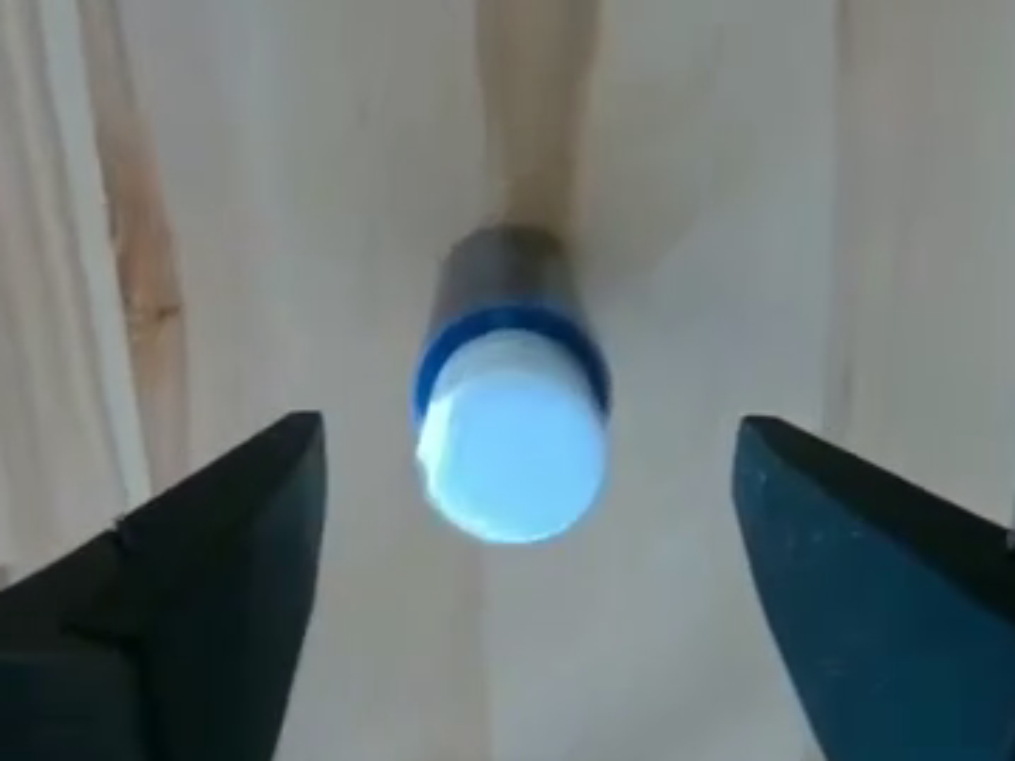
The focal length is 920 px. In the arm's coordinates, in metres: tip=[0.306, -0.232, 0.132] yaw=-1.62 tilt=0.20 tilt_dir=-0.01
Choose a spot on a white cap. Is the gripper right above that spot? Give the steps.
White cap: pixel (513, 434)
Going straight down, the gripper lands at: (519, 422)
Offset right in the picture: about -0.001 m
Offset up in the picture: about -0.002 m
Picture right, in the arm's axes = (cos(yaw), sin(yaw)) = (cos(-1.62), sin(-1.62)) = (-0.049, -0.999)
Picture up, in the arm's axes = (-sin(yaw), cos(yaw)) = (0.999, -0.049)
Move = offset right * picture right + offset up * picture up = -0.001 * (-0.049, -0.999) + (-0.002) * (0.999, -0.049) = (-0.002, 0.001) m
Goal = tip + move = (0.306, -0.232) + (-0.002, 0.001) = (0.304, -0.231) m
Length of the move = sqrt((-0.002)^2 + 0.001^2) = 0.002 m
Lined up (within 0.02 m)? 0.002 < 0.02, so yes
